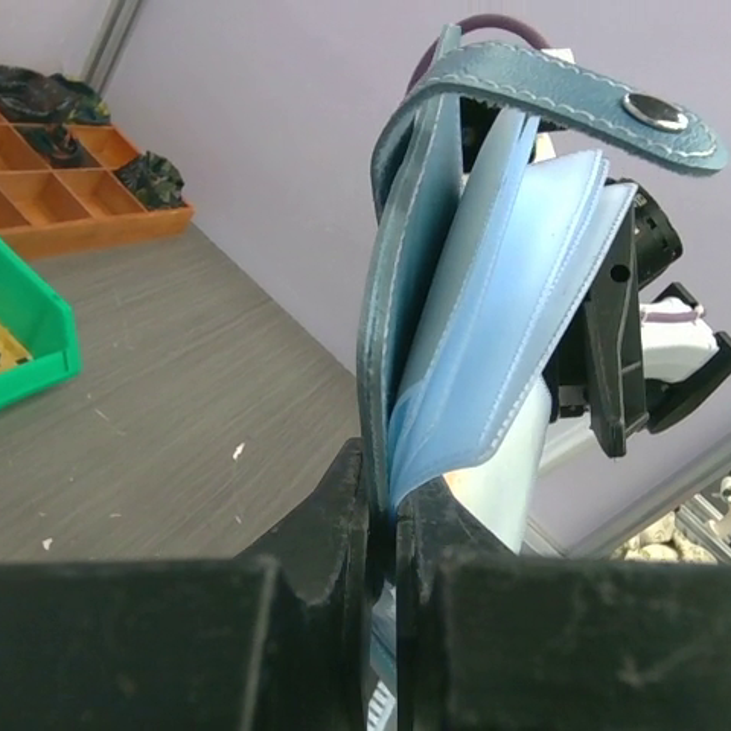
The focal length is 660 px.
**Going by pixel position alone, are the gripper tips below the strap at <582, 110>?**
yes

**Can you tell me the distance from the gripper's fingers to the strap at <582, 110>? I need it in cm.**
8.3 cm

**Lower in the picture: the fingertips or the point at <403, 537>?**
the point at <403, 537>

